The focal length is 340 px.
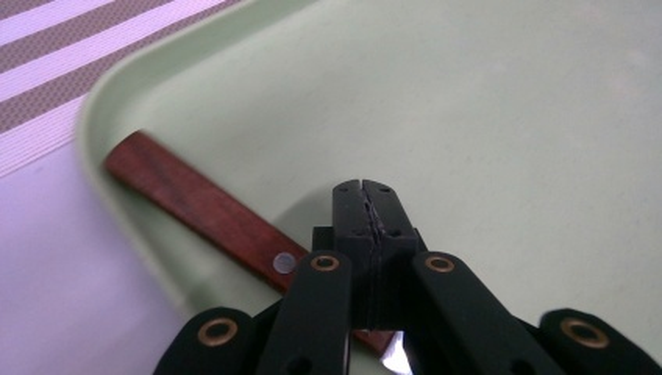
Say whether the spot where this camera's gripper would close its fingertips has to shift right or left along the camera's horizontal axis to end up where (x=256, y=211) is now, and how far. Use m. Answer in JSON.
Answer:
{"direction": "left", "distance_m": 0.034}

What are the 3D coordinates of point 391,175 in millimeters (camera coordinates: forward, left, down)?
(125, -22, -4)

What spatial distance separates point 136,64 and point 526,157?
5.97 inches

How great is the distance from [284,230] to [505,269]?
78 millimetres

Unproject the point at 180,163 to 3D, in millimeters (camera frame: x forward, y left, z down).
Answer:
(107, 48, -8)

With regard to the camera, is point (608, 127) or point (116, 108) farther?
point (608, 127)

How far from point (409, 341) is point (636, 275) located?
109 mm

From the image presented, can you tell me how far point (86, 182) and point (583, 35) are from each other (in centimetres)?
23.0

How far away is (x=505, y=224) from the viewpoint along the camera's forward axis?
0.409ft

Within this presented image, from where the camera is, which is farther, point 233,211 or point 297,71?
point 297,71

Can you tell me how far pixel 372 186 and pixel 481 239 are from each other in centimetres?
5.3

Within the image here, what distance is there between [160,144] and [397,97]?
3.54 inches

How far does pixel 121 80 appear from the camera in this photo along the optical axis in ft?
0.374

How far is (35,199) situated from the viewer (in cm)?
10.6

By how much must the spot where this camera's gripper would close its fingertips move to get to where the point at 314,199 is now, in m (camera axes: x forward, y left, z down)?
(0.003, 0.015, -0.004)

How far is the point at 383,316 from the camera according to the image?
0.254 ft

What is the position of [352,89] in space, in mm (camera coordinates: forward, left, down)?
(136, -8, -39)

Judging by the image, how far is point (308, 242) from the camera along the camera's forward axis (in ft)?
0.363

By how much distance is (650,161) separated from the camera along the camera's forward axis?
147 millimetres

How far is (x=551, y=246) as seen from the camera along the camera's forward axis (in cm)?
12.4

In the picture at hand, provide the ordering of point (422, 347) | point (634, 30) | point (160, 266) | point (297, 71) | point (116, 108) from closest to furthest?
point (422, 347) < point (160, 266) < point (116, 108) < point (297, 71) < point (634, 30)

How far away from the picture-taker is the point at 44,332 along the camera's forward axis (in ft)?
0.306

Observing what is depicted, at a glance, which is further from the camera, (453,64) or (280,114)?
(453,64)

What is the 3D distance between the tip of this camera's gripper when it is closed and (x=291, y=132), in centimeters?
3.9

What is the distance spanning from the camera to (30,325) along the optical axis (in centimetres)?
9.4

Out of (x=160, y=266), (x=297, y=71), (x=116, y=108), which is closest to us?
(x=160, y=266)

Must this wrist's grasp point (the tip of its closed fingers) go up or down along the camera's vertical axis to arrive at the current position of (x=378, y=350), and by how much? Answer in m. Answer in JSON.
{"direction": "down", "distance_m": 0.033}
